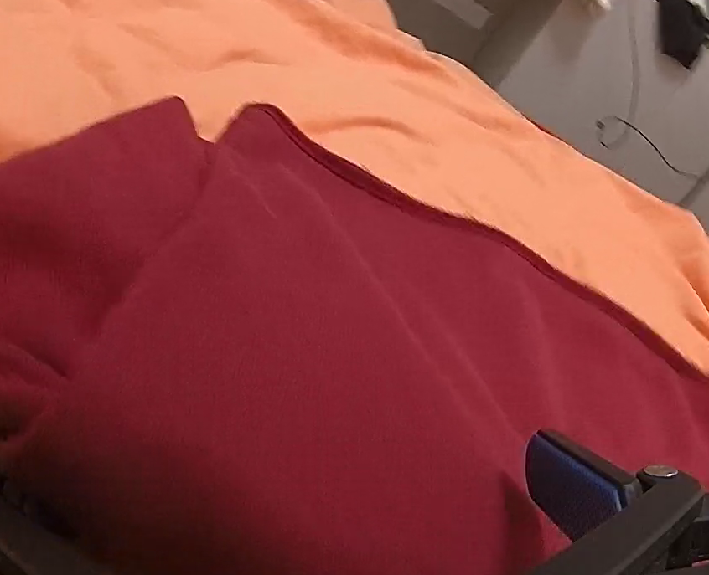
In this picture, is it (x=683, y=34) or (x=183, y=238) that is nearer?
(x=183, y=238)

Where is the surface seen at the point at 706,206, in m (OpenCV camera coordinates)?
(1.199, -0.273, 1.879)

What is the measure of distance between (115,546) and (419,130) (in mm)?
400

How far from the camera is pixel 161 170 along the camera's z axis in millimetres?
202

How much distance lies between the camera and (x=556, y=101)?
5.799 feet

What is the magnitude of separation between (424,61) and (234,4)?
8.82 inches

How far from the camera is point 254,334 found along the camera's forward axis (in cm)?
15.4

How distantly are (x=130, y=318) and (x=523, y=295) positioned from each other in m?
0.223

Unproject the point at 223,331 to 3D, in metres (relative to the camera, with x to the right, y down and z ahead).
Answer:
(-0.032, 0.011, 0.150)

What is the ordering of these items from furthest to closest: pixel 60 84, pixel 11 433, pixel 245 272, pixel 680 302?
pixel 680 302 → pixel 60 84 → pixel 245 272 → pixel 11 433

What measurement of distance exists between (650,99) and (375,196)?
1.752m

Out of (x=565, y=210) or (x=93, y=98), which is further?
(x=565, y=210)

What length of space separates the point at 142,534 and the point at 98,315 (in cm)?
5.3

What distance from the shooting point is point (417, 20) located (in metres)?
2.176

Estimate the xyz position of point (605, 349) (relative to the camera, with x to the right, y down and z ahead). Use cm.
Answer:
(14.3, 3.5, 33.6)

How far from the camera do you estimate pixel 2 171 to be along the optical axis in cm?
13.9

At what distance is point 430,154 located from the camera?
0.447 meters

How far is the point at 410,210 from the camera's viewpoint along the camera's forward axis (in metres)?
0.325

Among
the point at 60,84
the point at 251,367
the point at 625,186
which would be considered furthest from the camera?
the point at 625,186

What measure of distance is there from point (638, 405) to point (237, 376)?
269mm

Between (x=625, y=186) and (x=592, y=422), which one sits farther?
(x=625, y=186)

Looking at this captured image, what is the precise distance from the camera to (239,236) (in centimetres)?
18.1

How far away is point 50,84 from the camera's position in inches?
9.60
